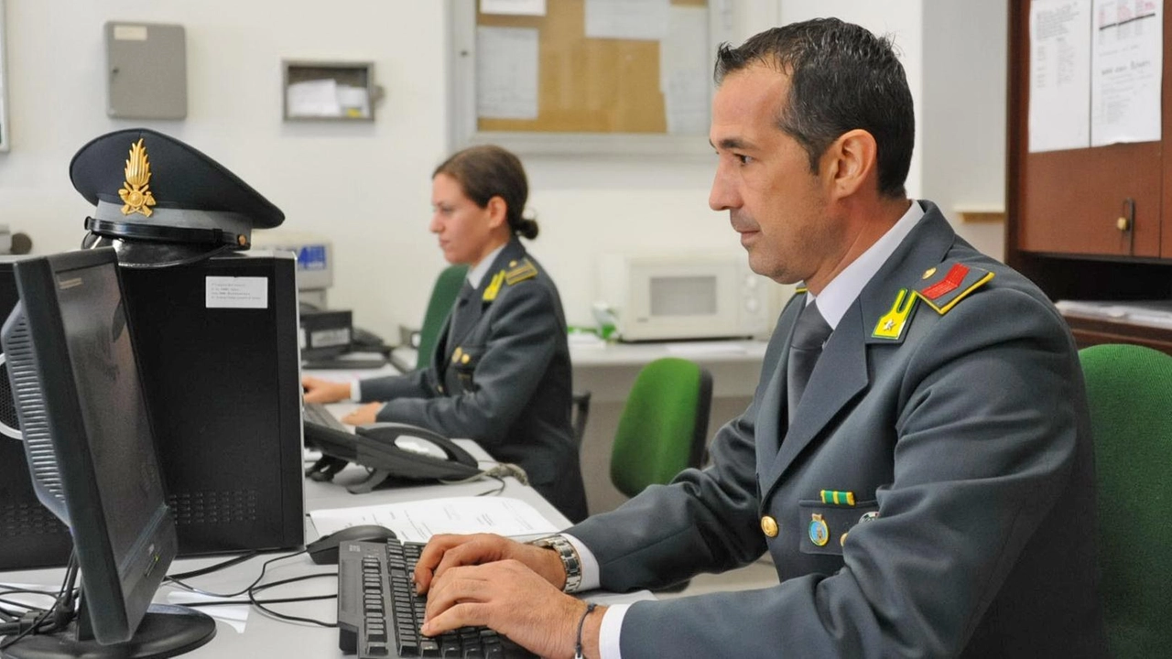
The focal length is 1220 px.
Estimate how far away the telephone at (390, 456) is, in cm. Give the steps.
Edges: (312, 465), (482, 472)
True size across the view ~ 28.5 cm
Size in pixels = sqrt((482 - 312)**2 + (472 - 465)**2) = 170 px
Distance = focal length * true size / size in pixels = 1220 * 28.5 / 170 = 204.5 cm
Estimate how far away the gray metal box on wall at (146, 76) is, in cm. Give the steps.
Edges: (146, 22), (146, 120)
True size across the view ~ 31.0 cm
Size in pixels = 120 - 22 = 98 px
Distance = focal length * true size / size in pixels = 1220 * 31.0 / 98 = 385.9 cm
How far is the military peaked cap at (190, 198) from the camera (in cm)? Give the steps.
Edges: (86, 217), (285, 217)
True size across the view ~ 24.8 cm
Size in pixels = 285 - 86 = 199 px
Distance = focal length * true size / size in pixels = 1220 * 24.8 / 199 = 152.0 cm
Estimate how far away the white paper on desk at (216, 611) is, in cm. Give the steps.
Edges: (167, 594), (247, 621)
True size across the view ~ 9.6 cm
Size in pixels = sqrt((247 - 167)**2 + (621 - 594)**2) = 84 px
Distance = focal length * true size / size in pixels = 1220 * 9.6 / 84 = 139.4 cm
